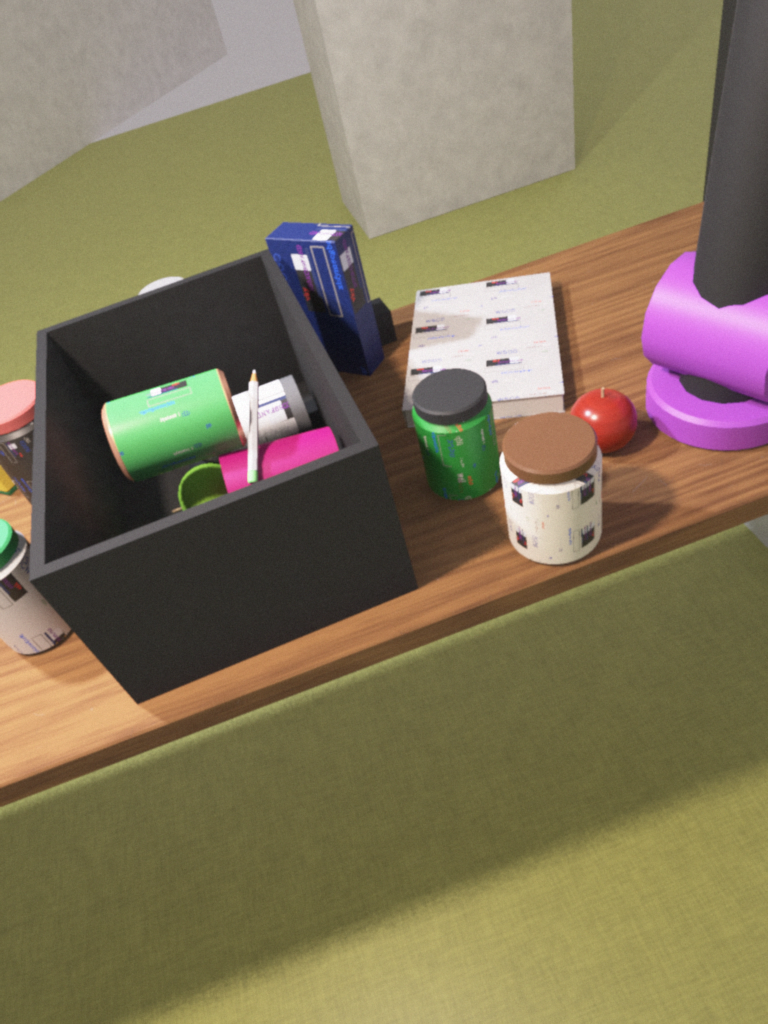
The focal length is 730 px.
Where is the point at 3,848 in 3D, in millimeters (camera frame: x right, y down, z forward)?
(-700, 619, 1350)

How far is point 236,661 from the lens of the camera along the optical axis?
2.067ft

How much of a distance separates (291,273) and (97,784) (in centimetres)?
107.2

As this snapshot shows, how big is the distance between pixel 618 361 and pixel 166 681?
1.883ft

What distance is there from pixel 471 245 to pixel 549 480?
222.7 cm

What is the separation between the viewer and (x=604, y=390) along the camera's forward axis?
2.280 ft

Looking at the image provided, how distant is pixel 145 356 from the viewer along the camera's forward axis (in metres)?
0.820

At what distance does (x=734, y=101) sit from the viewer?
21.09 inches

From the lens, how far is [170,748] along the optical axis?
1.424 metres

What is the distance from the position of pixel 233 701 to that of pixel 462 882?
0.726m

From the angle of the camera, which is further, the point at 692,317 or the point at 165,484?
the point at 165,484

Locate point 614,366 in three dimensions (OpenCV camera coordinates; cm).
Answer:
(25.4, -16.0, 80.7)

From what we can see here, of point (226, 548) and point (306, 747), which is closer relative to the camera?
point (226, 548)

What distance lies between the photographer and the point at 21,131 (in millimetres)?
4088

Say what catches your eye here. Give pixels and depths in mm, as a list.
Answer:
- jar (552, 487): 569 mm

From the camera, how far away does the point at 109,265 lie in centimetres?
312.3

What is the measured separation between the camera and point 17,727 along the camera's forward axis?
63.3 cm

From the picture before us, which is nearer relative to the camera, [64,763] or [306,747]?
[64,763]
